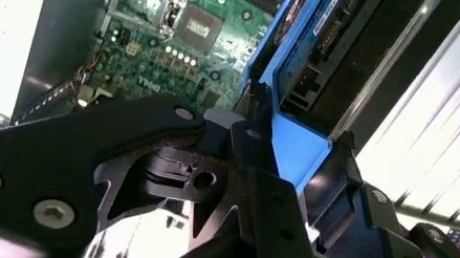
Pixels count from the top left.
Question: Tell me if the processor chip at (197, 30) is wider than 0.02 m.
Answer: yes

